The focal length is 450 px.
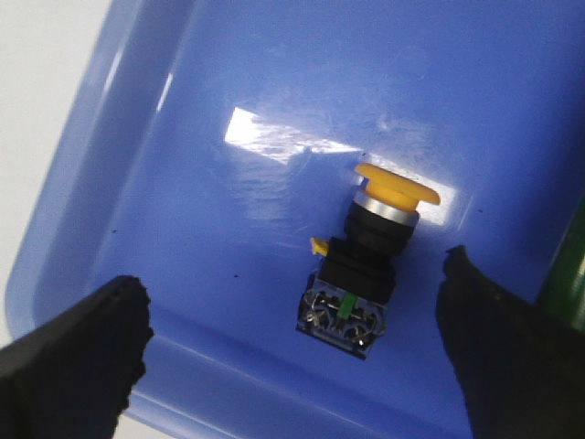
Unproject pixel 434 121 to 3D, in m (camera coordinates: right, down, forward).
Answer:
(0.067, -0.037, 0.213)

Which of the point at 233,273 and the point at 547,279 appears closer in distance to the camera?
the point at 547,279

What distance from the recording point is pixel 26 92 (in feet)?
0.750

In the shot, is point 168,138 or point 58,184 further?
point 168,138

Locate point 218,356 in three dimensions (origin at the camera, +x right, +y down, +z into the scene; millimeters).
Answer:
(-38, 80, 229)

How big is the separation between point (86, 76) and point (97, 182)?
0.048 m

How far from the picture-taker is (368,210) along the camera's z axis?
19.1 centimetres

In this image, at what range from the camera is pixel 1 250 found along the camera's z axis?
233 millimetres

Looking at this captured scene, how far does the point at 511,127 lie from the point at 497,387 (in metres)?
0.153

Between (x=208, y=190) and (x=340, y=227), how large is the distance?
0.223ft

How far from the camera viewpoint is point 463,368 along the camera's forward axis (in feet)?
0.333

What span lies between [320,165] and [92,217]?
4.41 inches

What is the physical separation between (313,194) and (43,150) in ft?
0.454

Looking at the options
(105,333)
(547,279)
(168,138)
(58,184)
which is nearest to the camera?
(105,333)

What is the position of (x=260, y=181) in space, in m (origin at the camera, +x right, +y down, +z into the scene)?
(-0.017, -0.009, 0.222)

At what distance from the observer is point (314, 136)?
8.62 inches

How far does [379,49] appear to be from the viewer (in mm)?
214

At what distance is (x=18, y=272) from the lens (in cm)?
20.9

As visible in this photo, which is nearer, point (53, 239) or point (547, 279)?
point (547, 279)

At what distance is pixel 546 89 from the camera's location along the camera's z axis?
206 millimetres

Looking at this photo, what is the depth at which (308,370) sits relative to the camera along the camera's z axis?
225 mm

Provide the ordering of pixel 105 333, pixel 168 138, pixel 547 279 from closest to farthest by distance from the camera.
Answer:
1. pixel 105 333
2. pixel 547 279
3. pixel 168 138

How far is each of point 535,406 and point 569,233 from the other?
0.108 m
